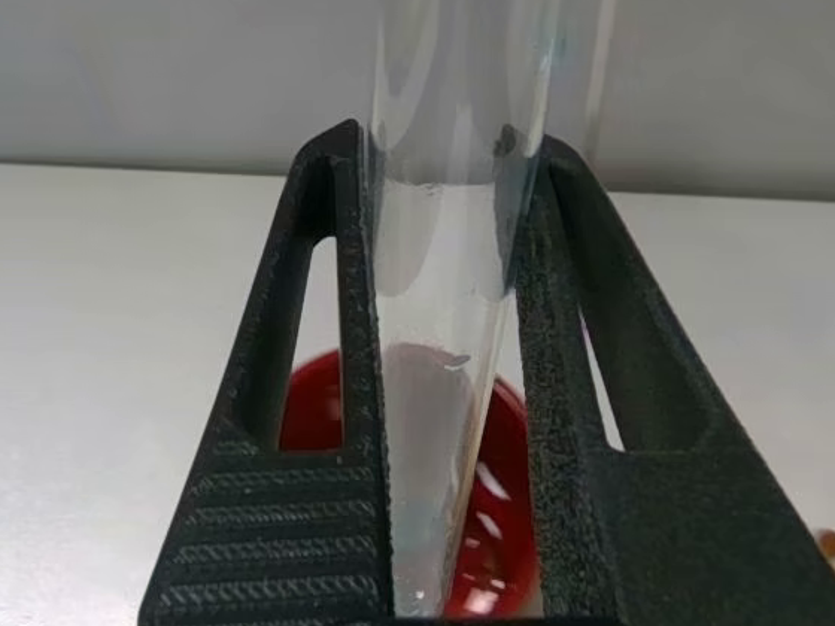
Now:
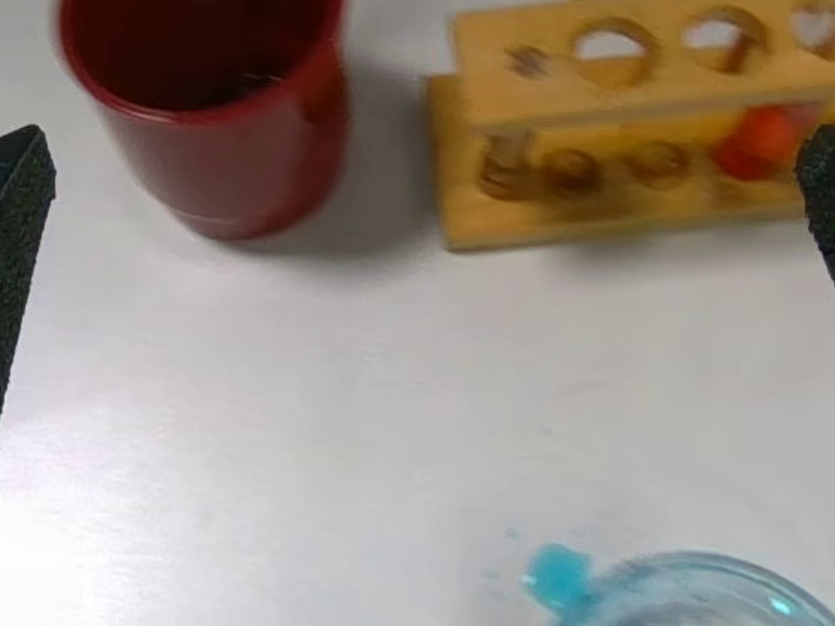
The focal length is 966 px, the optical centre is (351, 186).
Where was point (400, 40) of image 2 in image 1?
hidden
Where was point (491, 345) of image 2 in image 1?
out of view
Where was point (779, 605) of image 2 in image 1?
out of view
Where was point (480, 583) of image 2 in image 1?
out of view
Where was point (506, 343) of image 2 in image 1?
out of view
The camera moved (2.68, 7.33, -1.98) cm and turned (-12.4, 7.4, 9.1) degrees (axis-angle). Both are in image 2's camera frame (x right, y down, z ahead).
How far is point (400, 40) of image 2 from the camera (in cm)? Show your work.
Same point in image 1: hidden, so can't triangulate
Estimated depth ≈ 36.5 cm
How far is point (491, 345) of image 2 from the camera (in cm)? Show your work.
Same point in image 1: out of view, so can't triangulate
Estimated depth ≈ 30.9 cm
